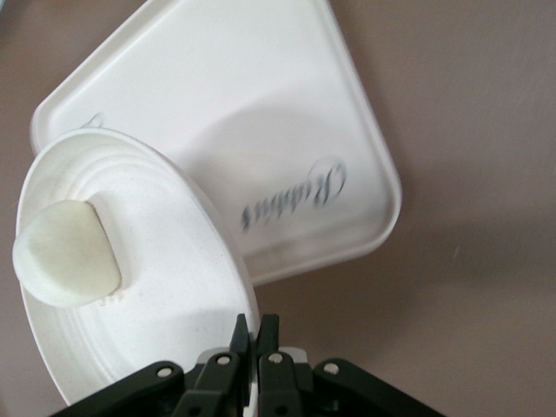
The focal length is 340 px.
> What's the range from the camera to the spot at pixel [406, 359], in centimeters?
The depth is 22.3 cm.
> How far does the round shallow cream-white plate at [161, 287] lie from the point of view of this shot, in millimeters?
Looks like 189 mm.
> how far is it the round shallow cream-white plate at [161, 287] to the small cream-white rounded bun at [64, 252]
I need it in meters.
About 0.063 m.
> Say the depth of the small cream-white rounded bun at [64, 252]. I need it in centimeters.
Somewhere near 19.5 cm.
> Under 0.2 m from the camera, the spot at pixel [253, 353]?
Yes
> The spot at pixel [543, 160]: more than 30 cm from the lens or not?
No
